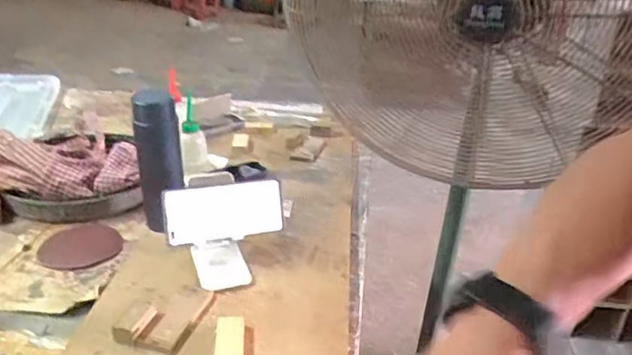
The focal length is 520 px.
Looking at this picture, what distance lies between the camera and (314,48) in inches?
31.82

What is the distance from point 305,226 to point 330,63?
0.874 ft

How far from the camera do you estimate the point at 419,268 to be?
155.7cm

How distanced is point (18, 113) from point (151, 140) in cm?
82.0

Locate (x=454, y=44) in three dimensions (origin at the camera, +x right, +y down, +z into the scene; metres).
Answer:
(0.151, -0.144, 0.569)

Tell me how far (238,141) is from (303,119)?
237mm

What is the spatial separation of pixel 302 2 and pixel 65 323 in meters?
0.50

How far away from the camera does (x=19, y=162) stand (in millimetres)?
865

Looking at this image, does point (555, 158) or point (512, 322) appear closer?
point (512, 322)

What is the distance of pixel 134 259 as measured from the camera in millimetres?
768

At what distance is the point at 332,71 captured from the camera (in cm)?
85.9

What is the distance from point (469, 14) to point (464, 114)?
0.17m

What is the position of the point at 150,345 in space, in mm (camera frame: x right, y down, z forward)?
(-187, 191, 594)

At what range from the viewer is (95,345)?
0.59 m

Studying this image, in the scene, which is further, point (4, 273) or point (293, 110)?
point (293, 110)

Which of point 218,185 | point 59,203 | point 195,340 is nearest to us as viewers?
point 195,340

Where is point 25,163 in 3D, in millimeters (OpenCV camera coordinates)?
(-481, -23, 866)

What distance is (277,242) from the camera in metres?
0.79

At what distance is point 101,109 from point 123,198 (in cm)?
55.0

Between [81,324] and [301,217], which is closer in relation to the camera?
[81,324]

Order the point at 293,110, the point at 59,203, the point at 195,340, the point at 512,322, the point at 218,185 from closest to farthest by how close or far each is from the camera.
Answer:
the point at 512,322
the point at 195,340
the point at 218,185
the point at 59,203
the point at 293,110

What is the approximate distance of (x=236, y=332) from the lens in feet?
2.01

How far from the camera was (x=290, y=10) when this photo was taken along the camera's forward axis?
2.367 ft
